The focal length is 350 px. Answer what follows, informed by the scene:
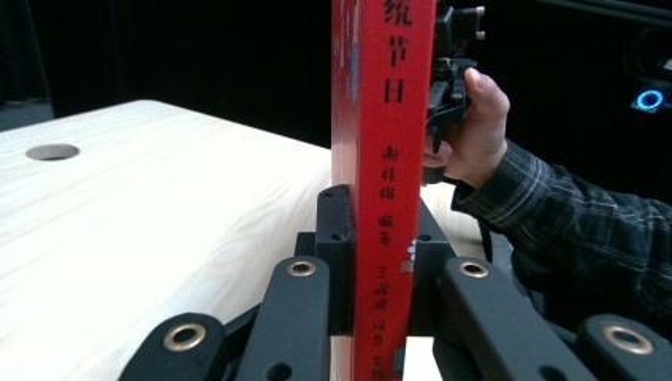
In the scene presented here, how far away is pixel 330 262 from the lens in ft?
0.261

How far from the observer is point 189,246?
310 millimetres

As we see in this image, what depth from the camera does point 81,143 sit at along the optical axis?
1.434 ft

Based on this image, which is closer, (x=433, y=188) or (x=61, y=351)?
(x=61, y=351)

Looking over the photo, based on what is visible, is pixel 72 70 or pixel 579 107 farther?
pixel 72 70

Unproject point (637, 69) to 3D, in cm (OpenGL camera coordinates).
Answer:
(83.6, 33.7, -94.6)

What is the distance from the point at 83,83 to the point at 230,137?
4.004ft

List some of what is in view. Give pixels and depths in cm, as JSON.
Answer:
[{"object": "book", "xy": [384, 159], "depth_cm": 6.3}]

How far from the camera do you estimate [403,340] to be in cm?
7.6

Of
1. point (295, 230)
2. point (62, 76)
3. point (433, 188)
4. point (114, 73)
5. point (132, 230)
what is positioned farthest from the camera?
point (114, 73)

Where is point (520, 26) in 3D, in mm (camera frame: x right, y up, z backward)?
(548, 488, -1013)

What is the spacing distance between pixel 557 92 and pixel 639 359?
1.216 metres

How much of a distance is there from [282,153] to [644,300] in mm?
458

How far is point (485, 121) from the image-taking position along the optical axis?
0.954ft

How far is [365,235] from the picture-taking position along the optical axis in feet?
0.225

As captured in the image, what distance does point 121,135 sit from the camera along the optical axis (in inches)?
18.76

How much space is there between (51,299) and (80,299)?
17 mm

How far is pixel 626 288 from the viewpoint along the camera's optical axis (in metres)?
0.323
